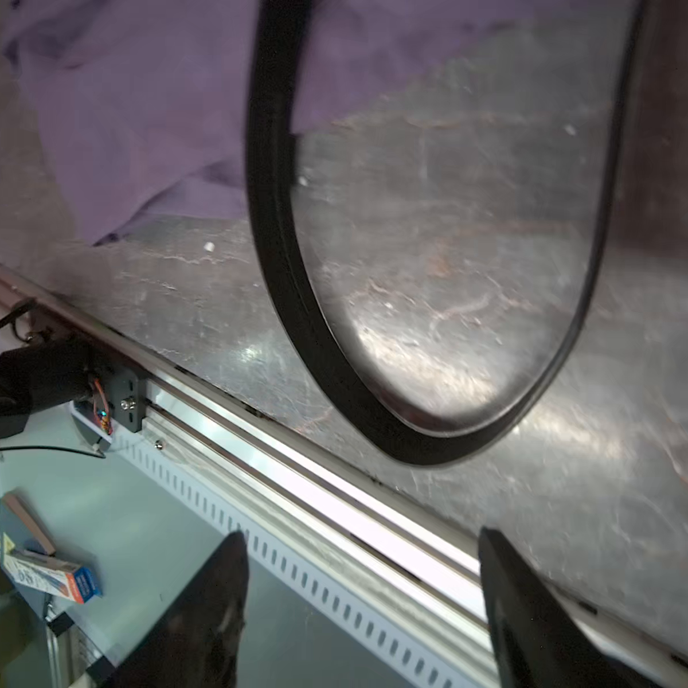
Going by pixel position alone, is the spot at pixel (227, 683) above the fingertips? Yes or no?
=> No.
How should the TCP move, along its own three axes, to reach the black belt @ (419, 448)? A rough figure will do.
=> It's 4 centimeters right, 8 centimeters down and 14 centimeters forward in the gripper's frame.
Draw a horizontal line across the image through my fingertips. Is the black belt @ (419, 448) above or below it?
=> The black belt @ (419, 448) appears above the fingertips in the image.
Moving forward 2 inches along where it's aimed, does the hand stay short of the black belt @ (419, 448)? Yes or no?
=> yes
